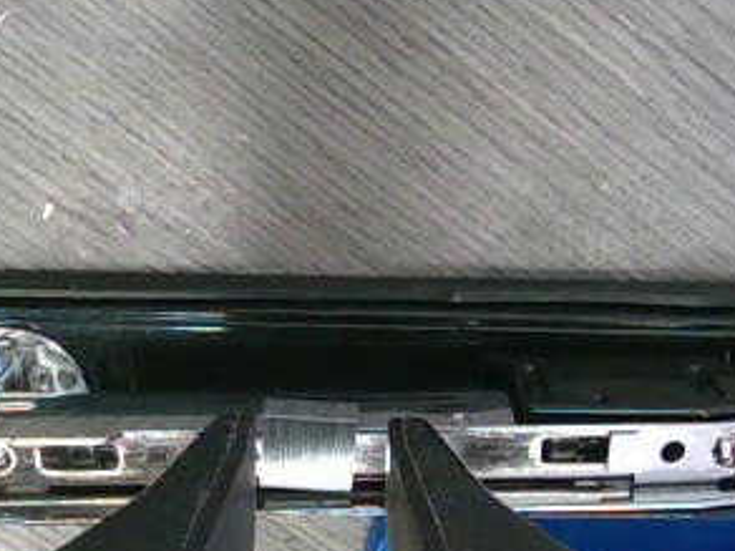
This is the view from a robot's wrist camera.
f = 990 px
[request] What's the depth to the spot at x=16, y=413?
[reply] Somewhere near 15.9 centimeters.
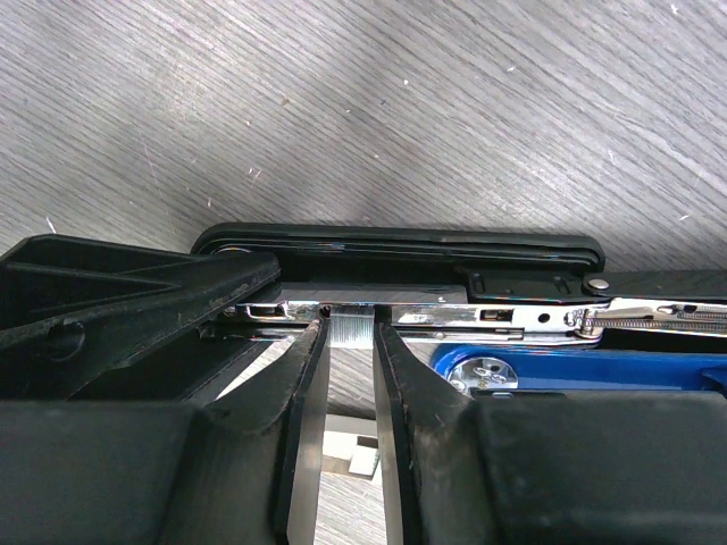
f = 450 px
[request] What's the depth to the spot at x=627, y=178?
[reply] Somewhere near 15.0 centimeters.
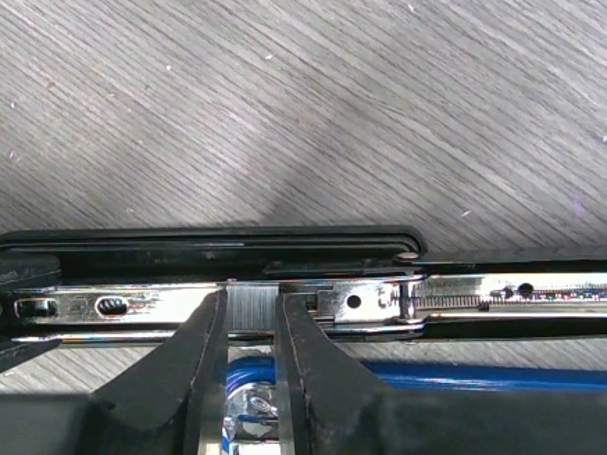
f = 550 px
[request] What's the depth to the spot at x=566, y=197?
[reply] Somewhere near 17.7 centimeters.
